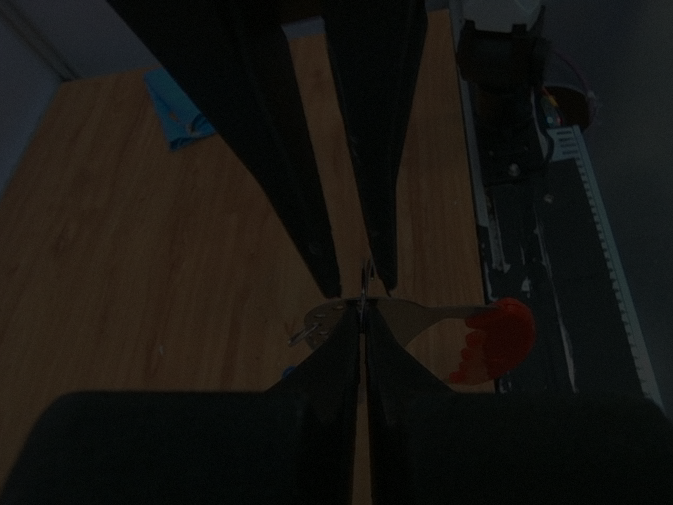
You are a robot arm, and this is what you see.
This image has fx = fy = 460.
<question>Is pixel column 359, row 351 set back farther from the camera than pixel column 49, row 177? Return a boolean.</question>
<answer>false</answer>
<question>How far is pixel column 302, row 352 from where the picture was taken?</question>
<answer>In camera coordinates, pixel column 302, row 352 has a depth of 18.3 inches.</answer>
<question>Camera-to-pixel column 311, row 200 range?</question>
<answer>The range from the camera to pixel column 311, row 200 is 4.3 inches.</answer>
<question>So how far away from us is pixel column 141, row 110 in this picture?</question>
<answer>Pixel column 141, row 110 lies at roughly 29.7 inches from the camera.</answer>
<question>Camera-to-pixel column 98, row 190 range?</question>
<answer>Pixel column 98, row 190 lies at roughly 26.8 inches from the camera.</answer>
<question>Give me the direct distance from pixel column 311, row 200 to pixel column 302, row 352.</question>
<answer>Pixel column 302, row 352 lies at a distance from pixel column 311, row 200 of about 14.8 inches.</answer>
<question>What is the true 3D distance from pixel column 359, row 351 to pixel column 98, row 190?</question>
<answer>Between pixel column 359, row 351 and pixel column 98, row 190, the distance is 26.9 inches.</answer>
